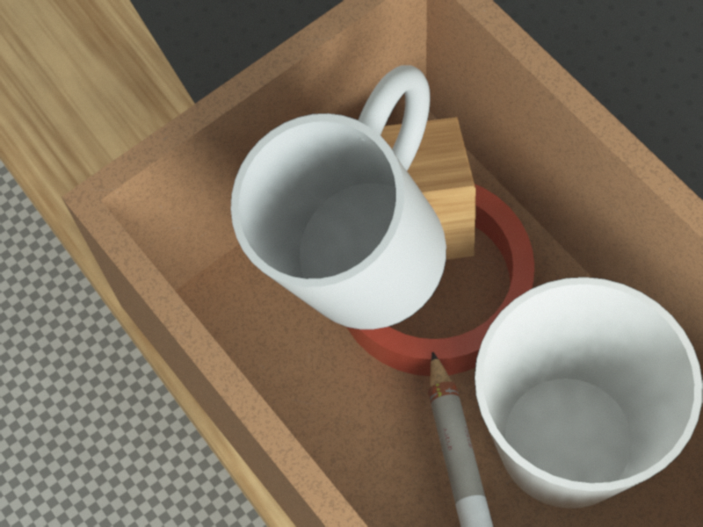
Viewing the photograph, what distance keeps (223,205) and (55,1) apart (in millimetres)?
194

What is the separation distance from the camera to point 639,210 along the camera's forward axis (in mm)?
560

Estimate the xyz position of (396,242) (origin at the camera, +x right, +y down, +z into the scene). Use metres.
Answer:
(0.017, -0.008, 0.490)

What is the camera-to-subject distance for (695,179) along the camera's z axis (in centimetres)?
67.3

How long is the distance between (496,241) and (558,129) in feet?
0.308

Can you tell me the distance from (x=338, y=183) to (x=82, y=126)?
0.638ft

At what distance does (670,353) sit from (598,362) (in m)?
0.054

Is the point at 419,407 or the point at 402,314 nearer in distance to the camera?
the point at 402,314

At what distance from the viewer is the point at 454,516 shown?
60.5 cm

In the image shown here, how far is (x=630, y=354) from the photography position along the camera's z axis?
1.923 feet

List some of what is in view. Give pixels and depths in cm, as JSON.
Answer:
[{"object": "cup", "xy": [586, 390], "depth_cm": 62.3}]

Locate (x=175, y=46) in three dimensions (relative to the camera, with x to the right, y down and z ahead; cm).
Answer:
(-9.6, -11.8, 72.1)

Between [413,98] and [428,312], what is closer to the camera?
[413,98]

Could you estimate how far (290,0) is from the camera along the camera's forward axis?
730mm

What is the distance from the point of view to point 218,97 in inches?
22.30

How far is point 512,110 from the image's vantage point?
23.79 inches

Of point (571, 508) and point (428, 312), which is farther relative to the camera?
point (428, 312)

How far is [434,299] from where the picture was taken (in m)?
0.650
